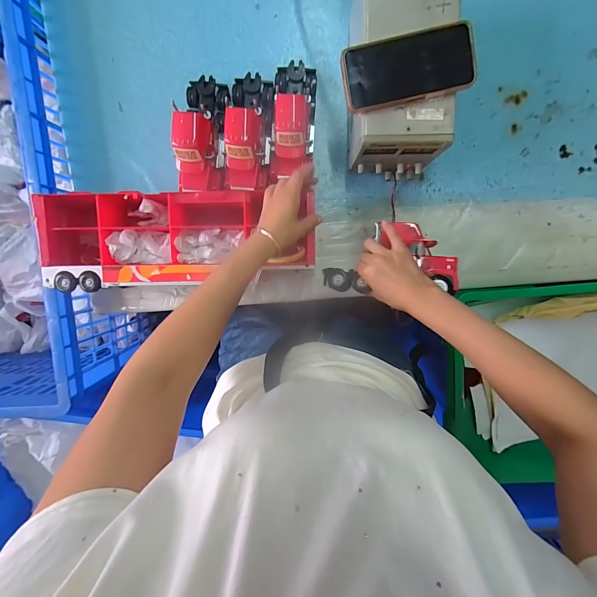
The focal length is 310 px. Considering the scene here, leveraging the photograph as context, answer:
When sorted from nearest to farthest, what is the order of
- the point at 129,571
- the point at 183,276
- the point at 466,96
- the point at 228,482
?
the point at 129,571 < the point at 228,482 < the point at 183,276 < the point at 466,96

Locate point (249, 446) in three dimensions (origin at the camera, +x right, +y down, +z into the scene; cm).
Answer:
(-3.3, 9.9, 20.8)

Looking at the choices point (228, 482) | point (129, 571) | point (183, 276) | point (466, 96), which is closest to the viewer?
point (129, 571)

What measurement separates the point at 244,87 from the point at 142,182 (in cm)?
25.5

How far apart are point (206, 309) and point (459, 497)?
285 mm

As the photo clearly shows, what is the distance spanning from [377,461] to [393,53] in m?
0.465

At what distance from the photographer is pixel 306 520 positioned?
0.555 ft

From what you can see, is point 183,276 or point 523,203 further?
point 523,203

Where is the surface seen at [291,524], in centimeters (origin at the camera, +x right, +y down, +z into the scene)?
(-0.3, 12.1, 16.6)

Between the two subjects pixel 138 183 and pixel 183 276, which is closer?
pixel 183 276

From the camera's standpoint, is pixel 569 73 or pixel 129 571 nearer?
pixel 129 571

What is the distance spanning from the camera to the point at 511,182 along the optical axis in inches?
22.64

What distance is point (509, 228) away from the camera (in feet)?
1.894

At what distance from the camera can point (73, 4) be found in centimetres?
54.9

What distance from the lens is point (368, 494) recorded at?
18.5cm

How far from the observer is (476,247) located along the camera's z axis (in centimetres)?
57.8

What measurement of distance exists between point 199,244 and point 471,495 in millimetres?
485

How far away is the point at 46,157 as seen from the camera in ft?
1.809

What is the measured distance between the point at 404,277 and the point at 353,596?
34.7 centimetres

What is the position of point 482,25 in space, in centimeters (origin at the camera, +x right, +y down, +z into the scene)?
(31.9, -47.3, 54.0)

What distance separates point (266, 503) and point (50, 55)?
79.6 centimetres

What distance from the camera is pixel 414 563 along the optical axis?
15.8 centimetres

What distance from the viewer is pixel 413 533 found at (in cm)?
17.0
